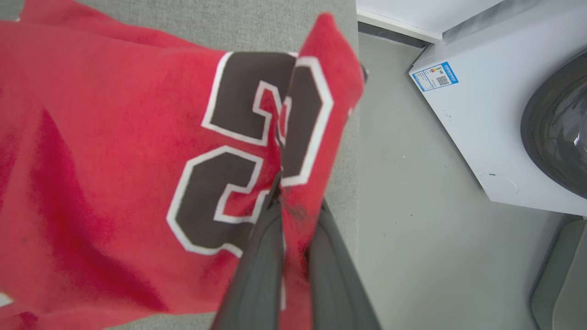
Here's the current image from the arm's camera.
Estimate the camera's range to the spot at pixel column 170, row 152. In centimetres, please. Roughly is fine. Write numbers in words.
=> thirteen centimetres
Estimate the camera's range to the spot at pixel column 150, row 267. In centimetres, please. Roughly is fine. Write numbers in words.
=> thirteen centimetres
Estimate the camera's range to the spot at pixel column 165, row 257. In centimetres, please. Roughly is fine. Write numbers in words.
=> thirteen centimetres
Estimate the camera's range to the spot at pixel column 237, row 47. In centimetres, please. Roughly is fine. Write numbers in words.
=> seventeen centimetres
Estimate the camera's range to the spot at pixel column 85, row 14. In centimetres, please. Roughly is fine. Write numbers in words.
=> thirteen centimetres
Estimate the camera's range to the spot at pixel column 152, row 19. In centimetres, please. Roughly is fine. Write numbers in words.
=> fourteen centimetres
